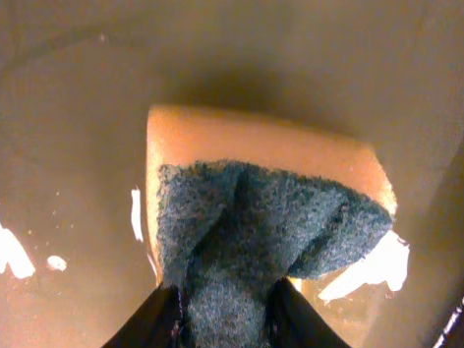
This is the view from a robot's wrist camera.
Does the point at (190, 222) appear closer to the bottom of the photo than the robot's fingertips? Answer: no
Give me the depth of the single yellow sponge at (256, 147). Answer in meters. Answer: 0.07
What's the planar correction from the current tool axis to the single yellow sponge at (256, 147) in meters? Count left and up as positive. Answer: (-0.01, +0.05)
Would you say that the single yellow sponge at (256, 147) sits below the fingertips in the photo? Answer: no
